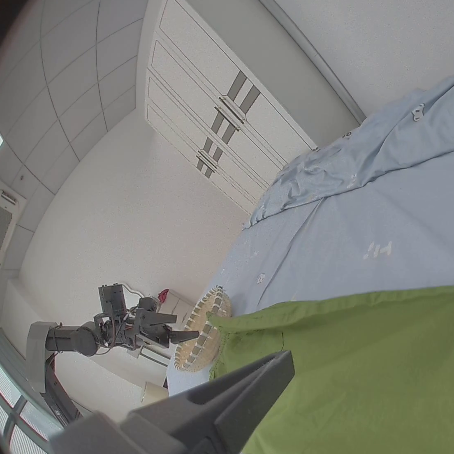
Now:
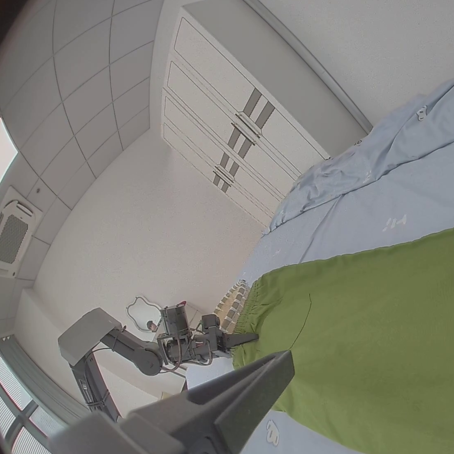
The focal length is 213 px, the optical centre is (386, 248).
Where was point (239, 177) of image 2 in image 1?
[222, 163]
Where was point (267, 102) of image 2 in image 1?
[253, 86]
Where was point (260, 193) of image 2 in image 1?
[244, 180]
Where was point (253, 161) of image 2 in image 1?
[237, 147]
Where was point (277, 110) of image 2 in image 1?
[263, 95]
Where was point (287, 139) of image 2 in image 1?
[272, 126]
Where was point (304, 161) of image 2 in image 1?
[290, 150]
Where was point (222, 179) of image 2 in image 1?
[205, 164]
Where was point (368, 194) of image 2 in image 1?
[352, 203]
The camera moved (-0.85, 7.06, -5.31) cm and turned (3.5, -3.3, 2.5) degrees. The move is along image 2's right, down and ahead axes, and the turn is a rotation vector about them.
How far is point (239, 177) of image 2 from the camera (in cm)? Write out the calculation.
In image 1: (222, 163)
Lens distortion: too large to triangulate
Estimated depth ~ 168.4 cm
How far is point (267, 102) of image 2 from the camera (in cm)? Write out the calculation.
In image 1: (253, 86)
Lens distortion: too large to triangulate
Estimated depth ~ 102.4 cm
